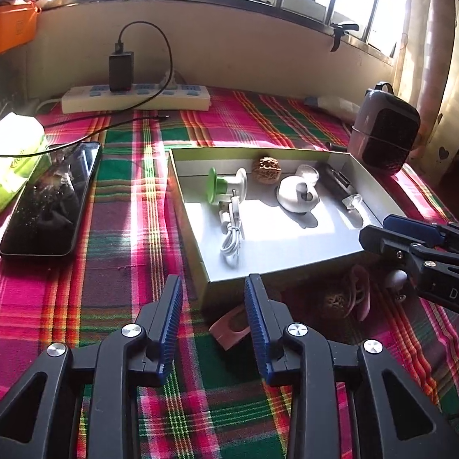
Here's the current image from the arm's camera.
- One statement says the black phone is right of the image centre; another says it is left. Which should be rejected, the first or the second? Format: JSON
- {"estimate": "the first"}
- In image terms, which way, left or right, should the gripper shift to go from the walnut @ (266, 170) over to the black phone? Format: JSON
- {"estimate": "left"}
